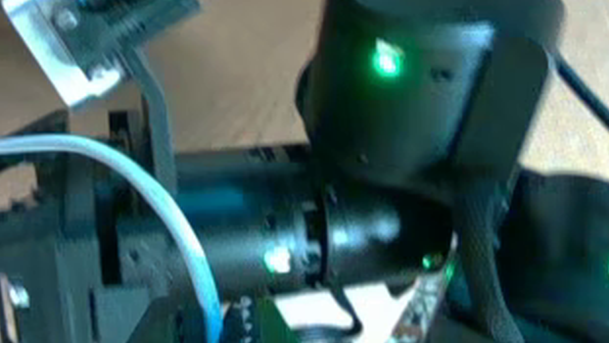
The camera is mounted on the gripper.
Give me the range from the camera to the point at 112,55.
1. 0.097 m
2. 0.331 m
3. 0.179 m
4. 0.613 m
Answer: 3
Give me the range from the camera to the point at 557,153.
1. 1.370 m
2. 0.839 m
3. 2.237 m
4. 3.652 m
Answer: 2
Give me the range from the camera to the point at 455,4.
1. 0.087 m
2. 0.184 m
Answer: 2
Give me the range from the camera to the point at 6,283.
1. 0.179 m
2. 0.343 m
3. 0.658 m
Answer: 1
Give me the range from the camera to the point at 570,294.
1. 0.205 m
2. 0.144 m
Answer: 1
